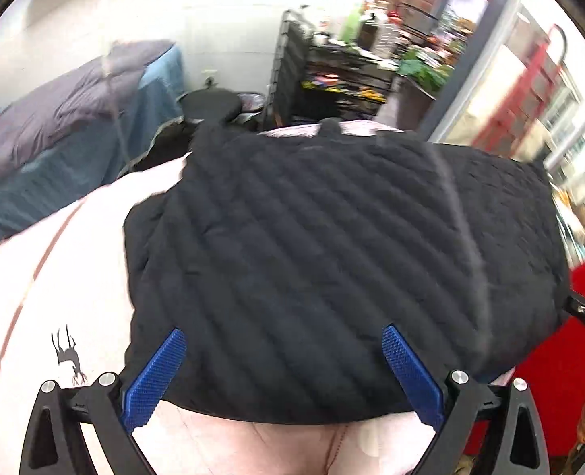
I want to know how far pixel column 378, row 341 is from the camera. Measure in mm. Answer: ~144 millimetres
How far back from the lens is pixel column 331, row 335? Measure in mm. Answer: ~145 millimetres
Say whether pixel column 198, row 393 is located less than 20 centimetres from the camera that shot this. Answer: Yep
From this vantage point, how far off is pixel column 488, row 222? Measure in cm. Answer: ~18.6 centimetres
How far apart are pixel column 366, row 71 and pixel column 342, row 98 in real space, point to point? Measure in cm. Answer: ~15.5 centimetres
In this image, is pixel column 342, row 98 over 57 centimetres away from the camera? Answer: Yep
